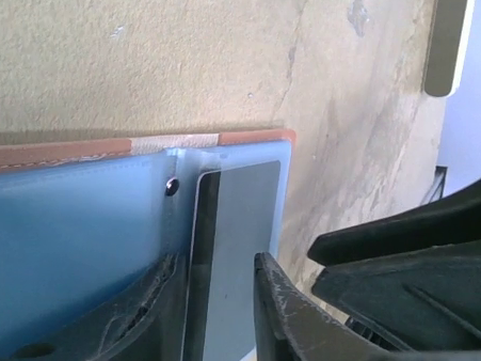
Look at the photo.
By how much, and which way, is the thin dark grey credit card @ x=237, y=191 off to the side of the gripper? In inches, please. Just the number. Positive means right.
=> +0.2
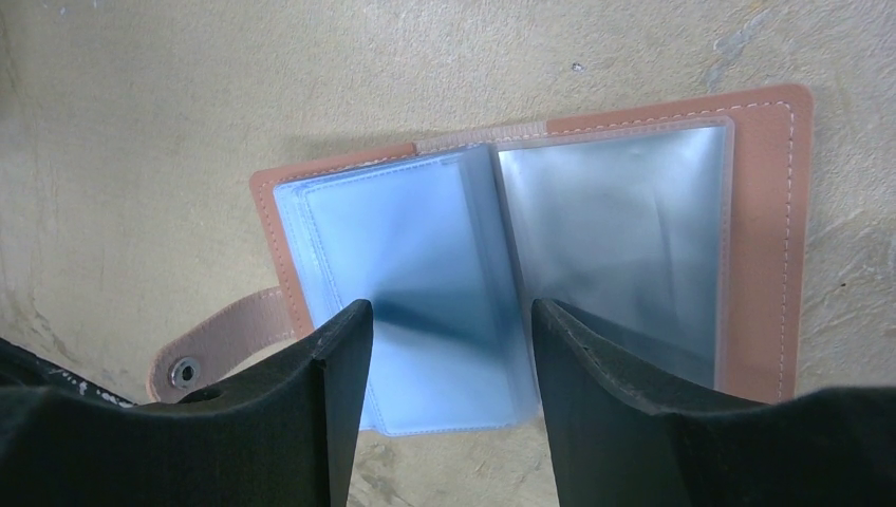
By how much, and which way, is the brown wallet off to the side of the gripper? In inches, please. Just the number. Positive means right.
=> -2.9
